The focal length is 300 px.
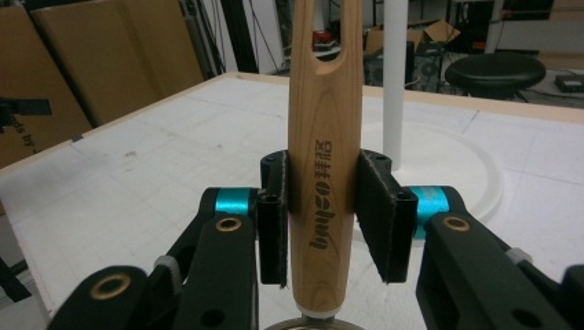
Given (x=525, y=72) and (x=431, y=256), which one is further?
(x=525, y=72)

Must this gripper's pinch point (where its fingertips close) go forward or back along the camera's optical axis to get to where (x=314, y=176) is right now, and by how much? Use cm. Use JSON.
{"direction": "back", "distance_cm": 2.1}

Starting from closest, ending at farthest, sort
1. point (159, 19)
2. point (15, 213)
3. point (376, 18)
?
point (15, 213) → point (159, 19) → point (376, 18)

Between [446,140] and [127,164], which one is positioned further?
[127,164]

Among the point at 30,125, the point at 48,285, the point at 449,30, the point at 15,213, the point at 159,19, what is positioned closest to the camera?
the point at 48,285

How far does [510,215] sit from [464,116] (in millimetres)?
198

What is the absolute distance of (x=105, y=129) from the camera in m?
0.611

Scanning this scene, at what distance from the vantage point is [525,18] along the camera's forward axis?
1669 mm

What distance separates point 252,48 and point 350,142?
166.5 centimetres

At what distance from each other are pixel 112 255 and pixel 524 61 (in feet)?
4.558

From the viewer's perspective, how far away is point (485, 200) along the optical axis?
0.266 metres

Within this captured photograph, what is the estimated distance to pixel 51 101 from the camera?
164.9 centimetres

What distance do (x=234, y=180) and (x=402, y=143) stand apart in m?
0.212

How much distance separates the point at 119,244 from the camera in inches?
12.27

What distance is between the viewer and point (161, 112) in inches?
25.31

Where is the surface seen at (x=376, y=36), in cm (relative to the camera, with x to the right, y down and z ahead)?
(74.3, -112.3, 260.8)

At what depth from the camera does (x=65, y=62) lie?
160.5cm

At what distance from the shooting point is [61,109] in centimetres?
168.9

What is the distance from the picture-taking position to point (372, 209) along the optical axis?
8.5 cm

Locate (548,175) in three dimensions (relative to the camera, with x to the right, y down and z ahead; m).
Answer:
(0.252, 0.011, 0.291)

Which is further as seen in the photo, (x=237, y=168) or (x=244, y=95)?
(x=244, y=95)

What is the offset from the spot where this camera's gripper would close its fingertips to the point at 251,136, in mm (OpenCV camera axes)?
(-72, -50, 359)

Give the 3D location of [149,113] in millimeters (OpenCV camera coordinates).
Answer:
(-310, -112, 651)

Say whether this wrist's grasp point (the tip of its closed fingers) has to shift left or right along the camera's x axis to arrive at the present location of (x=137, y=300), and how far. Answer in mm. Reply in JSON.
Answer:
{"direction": "left", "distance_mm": 35}

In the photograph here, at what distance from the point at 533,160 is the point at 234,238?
0.366 metres

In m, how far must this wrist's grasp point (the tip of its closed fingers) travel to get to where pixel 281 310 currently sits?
0.151

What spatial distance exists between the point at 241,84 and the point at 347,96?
664mm
